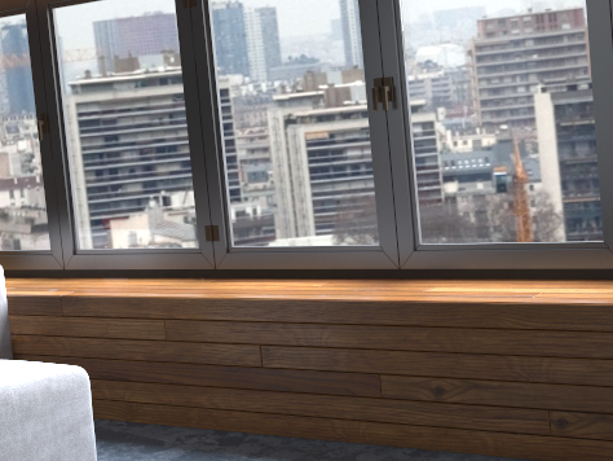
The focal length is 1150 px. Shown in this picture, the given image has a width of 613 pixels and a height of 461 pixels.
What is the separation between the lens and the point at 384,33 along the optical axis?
4458 mm

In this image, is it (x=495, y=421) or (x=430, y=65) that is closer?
(x=495, y=421)

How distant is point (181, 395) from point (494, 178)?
5.08 feet

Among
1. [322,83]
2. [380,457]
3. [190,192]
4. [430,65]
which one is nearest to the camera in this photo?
[380,457]

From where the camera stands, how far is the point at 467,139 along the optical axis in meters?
4.33

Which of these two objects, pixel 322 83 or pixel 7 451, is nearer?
pixel 7 451

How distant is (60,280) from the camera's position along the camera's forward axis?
562cm

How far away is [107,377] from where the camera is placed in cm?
496

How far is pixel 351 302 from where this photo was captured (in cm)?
416

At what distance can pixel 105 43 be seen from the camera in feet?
17.6

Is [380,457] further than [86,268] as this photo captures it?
No

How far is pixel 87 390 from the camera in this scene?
13.0 feet

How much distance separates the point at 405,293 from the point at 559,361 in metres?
0.70

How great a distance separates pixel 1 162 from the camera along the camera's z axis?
5900 millimetres

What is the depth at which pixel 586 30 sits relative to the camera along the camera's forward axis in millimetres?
3985

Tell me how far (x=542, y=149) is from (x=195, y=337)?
1.56 m

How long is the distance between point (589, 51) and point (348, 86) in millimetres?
1041

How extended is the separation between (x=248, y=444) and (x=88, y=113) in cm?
194

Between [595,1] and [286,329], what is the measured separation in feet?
5.43

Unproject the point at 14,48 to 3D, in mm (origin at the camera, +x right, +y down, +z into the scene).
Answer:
(-1420, -892, 5737)

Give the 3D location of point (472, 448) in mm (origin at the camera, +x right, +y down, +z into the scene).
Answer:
(573, 751, 3943)

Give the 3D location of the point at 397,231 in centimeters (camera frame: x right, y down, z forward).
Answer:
(36, 0, 454)

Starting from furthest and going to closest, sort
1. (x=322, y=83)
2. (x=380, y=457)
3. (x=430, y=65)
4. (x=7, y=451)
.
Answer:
(x=322, y=83) > (x=430, y=65) > (x=380, y=457) > (x=7, y=451)
